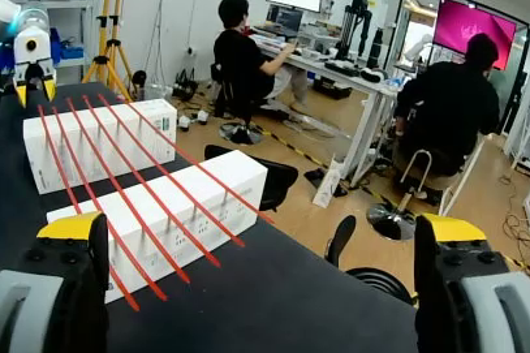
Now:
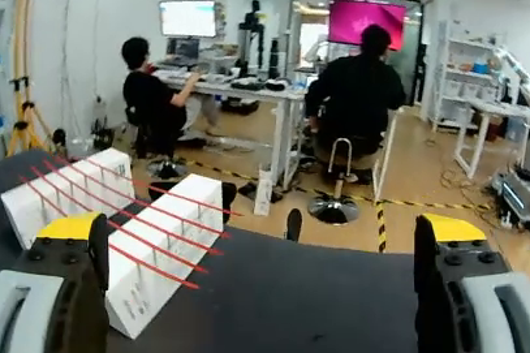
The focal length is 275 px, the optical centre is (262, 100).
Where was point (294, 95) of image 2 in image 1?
[388, 91]
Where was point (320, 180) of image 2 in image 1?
[390, 187]
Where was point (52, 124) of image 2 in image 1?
[135, 65]
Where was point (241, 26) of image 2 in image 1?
[348, 9]
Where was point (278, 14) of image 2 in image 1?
[386, 5]
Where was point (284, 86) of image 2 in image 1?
[379, 79]
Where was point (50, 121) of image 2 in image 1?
[133, 62]
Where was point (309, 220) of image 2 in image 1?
[363, 227]
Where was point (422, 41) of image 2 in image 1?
[523, 68]
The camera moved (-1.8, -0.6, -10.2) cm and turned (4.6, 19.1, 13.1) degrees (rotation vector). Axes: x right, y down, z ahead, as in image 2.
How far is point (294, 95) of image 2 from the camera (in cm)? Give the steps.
Match in image 1: (388, 91)
Lens distortion: too large to triangulate
Depth by eye: about 183.8 cm
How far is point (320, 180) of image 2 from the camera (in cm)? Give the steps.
Match in image 1: (390, 187)
Lens distortion: too large to triangulate
Depth by eye: about 224.6 cm
